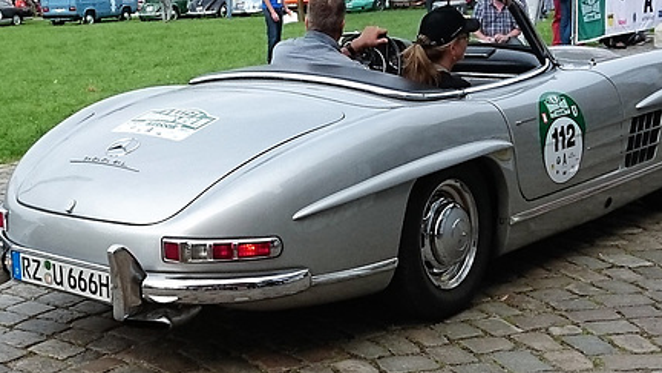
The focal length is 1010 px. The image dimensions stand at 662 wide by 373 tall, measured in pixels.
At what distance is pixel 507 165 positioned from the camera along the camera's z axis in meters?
4.28

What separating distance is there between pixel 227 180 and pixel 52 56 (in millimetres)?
16615

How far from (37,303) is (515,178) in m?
2.21

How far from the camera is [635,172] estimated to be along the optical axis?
5.14m

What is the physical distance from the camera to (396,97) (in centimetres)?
417

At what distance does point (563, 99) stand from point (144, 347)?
2184 millimetres

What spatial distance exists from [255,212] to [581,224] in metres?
2.31

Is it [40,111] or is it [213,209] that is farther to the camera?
[40,111]

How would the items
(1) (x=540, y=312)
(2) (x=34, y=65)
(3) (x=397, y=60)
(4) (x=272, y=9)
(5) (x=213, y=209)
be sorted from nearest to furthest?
(5) (x=213, y=209) < (1) (x=540, y=312) < (3) (x=397, y=60) < (4) (x=272, y=9) < (2) (x=34, y=65)

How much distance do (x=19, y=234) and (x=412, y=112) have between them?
1591mm

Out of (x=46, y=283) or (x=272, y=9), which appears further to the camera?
(x=272, y=9)

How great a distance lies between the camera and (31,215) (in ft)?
12.3

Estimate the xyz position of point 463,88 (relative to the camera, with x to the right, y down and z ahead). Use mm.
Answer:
(584, -432, 4435)

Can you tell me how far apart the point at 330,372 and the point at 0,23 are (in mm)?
36158

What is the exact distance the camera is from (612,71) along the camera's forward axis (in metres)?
5.06

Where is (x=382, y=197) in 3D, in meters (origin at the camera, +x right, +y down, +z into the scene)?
(0.19, 0.04, 3.69)

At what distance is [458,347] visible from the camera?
152 inches

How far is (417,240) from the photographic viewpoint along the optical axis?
3.89 meters

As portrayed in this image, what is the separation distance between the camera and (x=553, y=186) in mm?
4555

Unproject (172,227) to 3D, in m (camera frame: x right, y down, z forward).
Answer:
(-0.53, 0.14, 3.37)

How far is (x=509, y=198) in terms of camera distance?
170 inches

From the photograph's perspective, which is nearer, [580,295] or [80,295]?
[80,295]

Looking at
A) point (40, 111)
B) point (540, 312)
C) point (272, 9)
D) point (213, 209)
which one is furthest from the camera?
point (272, 9)
